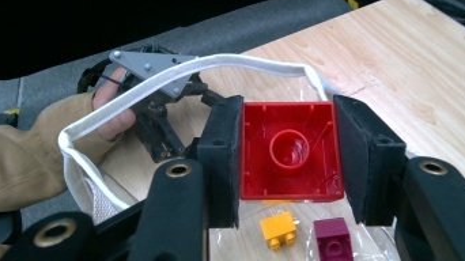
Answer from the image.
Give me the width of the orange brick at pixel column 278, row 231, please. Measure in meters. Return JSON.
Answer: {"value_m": 0.032}
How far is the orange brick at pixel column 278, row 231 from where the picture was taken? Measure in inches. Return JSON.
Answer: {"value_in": 11.0}
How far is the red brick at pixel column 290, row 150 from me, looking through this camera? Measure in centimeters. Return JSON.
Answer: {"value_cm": 9.9}
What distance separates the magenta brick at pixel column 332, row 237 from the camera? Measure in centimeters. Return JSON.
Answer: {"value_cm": 27.6}
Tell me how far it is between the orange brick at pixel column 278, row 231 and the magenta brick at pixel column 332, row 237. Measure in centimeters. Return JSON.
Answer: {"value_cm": 5.1}
